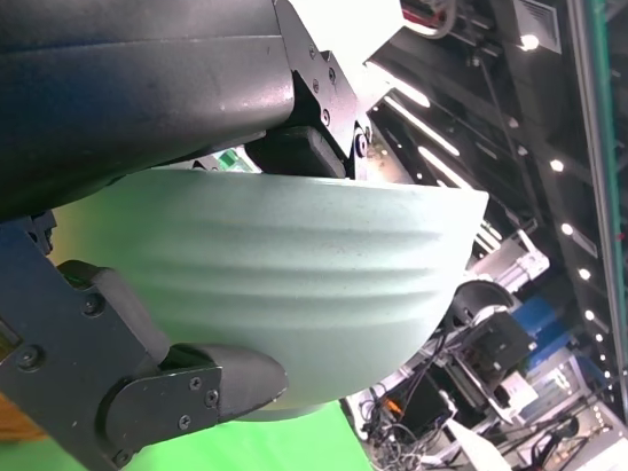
Euclidean the spot at pixel 189,197–the bowl at pixel 276,275 (m):
0.03
Euclidean the spot at pixel 33,150–the spot at pixel 34,315 (m):
0.04
Euclidean the spot at pixel 501,346–the spot at pixel 544,300 (m):
2.18
Euclidean the spot at pixel 387,434–the spot at pixel 513,445 (m):
2.09
distance from camera to the bowl at pixel 276,275 (m):
0.14
sensor-to-spot at pixel 33,150 distance (m):
0.07
depth diff the spot at pixel 501,346 - the spot at pixel 189,197 (m):
3.19
the spot at pixel 387,434 observed depth (m):
2.82
